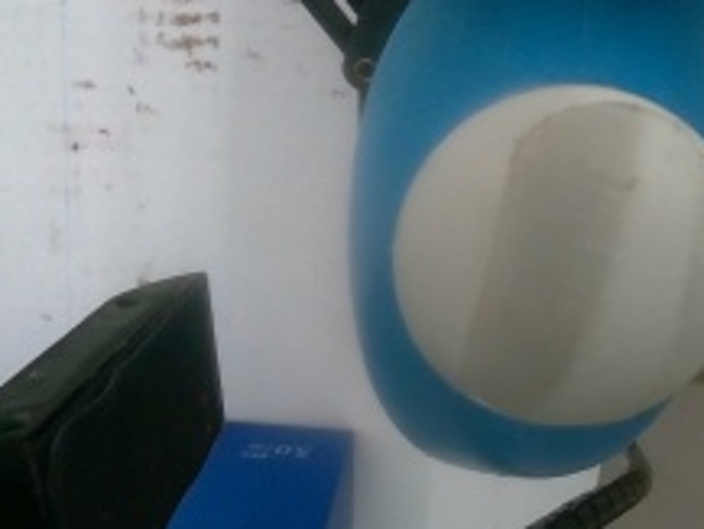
farther from lens, the white cap located at column 572, row 251 or the point at column 475, row 485:
The point at column 475, row 485
the point at column 280, row 40 range from camera:
35 cm
measured depth of the point at column 306, row 76:
35 cm
measured depth of the point at column 261, row 472:
35 cm
the point at column 566, row 144 camera range:
6 cm
distance from camera to the point at column 598, row 150:
6 cm
depth of the point at column 218, row 154:
37 cm
Distance (the point at column 280, row 40, the white cap located at column 572, row 251):
31 cm
